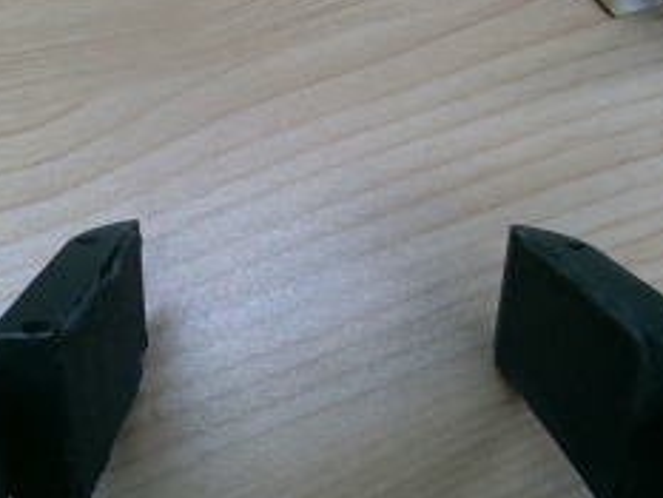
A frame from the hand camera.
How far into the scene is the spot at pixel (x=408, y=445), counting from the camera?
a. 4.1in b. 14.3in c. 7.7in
a.
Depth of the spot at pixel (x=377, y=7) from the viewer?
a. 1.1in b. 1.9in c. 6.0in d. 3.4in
c.
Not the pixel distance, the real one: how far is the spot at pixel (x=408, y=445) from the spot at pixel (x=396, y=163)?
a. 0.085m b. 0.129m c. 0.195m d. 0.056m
d.
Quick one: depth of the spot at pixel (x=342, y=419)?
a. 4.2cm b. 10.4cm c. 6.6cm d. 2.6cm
b.
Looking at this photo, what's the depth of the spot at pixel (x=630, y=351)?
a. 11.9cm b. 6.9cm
b.
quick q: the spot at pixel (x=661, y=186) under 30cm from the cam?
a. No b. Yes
b.
